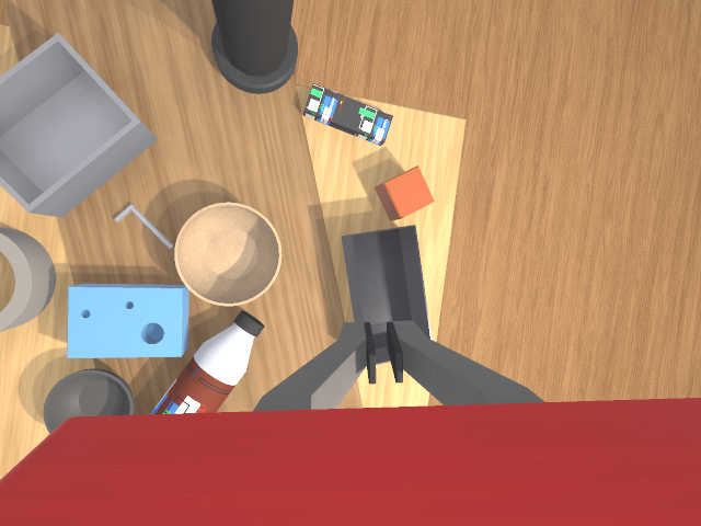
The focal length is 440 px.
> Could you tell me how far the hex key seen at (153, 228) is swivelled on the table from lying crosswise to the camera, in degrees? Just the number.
47
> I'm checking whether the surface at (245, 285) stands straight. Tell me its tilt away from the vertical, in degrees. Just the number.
38
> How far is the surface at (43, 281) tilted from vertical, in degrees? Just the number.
0
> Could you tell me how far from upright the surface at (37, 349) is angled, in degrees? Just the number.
90
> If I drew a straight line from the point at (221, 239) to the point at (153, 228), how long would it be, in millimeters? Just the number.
70
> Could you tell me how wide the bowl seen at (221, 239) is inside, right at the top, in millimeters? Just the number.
99
